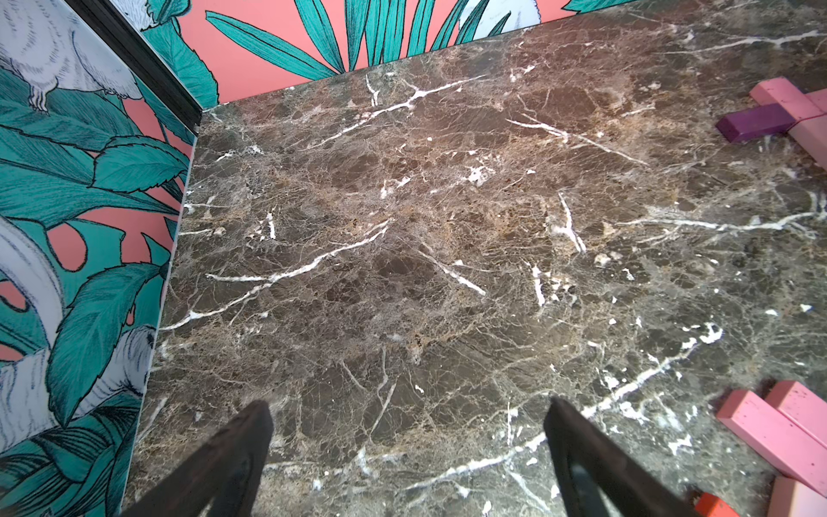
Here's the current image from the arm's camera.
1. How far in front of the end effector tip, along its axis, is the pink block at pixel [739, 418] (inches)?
3.1 in from the fingertips.
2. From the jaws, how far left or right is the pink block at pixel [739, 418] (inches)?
Something like 9.9 in to the right.
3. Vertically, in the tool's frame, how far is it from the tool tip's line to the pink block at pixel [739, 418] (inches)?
Moving 4.6 in down aligns it.
